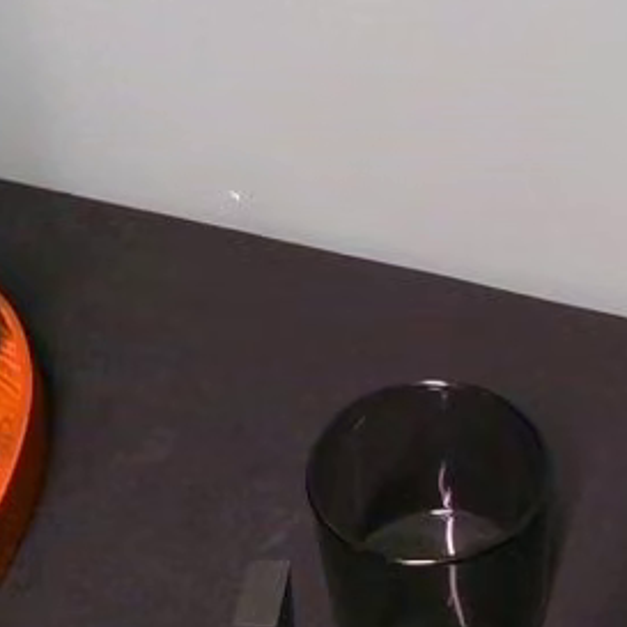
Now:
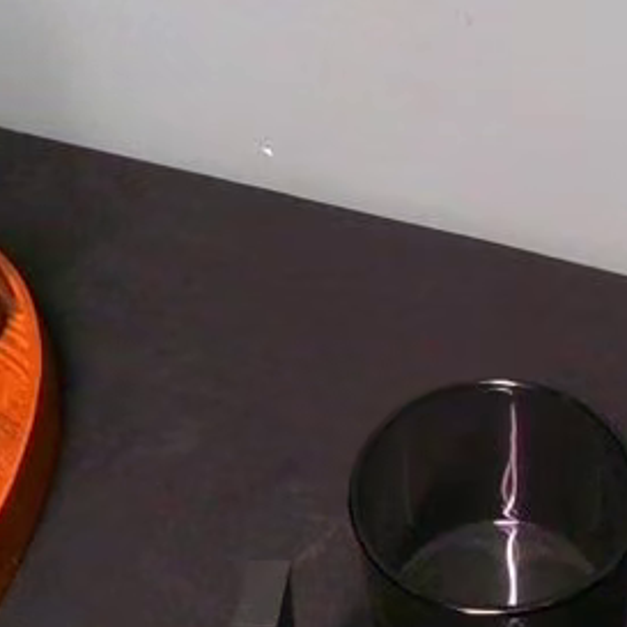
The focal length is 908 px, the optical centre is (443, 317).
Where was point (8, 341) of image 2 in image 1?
out of view
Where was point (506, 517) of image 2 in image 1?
[445, 508]
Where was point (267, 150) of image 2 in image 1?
[235, 194]
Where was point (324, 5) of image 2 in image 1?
[286, 66]
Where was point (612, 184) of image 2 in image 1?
[541, 221]
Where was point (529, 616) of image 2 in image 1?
[452, 567]
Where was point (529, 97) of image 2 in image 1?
[466, 146]
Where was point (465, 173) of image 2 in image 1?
[412, 213]
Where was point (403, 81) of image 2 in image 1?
[356, 132]
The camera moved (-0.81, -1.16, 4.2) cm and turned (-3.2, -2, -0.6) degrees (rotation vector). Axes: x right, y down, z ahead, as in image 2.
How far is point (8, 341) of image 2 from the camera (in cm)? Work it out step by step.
In image 1: out of view, so can't triangulate
Depth by eye ≈ 33.9 cm
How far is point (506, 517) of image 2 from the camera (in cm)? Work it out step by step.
In image 1: (445, 508)
Lens distortion: small
With the camera's turn undone = (445, 508) rotated by (3.2, 2, 0.6) degrees = (475, 456)
Shift in y = 456 - 517 = -61 px
Pixels from centre = 456 - 317 = 139 px
Depth = (focal length * move down - pixels from centre * move ahead) / shift = (908 * (-1.16) - 139 * 4.2) / (-61) = (-1053.28 - 583.8) / (-61) = -1637.08 / (-61) = 26.8 cm
